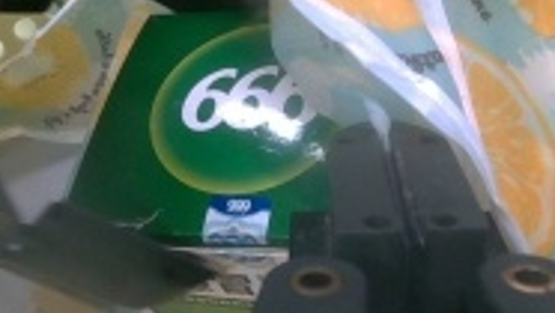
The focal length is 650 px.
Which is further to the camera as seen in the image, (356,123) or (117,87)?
(117,87)

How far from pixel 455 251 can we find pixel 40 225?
86 mm

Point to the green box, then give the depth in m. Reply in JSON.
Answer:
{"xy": [216, 132], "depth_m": 0.160}

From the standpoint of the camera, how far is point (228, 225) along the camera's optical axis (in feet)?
0.46

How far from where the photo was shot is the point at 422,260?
77 millimetres

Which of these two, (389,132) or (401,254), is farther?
(389,132)

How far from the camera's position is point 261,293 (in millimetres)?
69

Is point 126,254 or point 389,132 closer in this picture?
point 389,132

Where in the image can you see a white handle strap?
(469,126)

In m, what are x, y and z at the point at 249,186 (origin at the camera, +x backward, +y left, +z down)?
(-0.144, 0.006, 0.006)

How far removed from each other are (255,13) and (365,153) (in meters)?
0.09

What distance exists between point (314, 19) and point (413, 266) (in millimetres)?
71

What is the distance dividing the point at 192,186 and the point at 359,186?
71mm

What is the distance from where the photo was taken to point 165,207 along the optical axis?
0.15m

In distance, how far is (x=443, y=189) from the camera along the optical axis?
0.281 feet

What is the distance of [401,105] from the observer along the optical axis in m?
0.11

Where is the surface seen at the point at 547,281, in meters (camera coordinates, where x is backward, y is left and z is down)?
(-0.069, -0.029, 0.014)

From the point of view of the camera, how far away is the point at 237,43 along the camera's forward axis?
6.88 inches

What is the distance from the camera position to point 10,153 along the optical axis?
0.28 meters
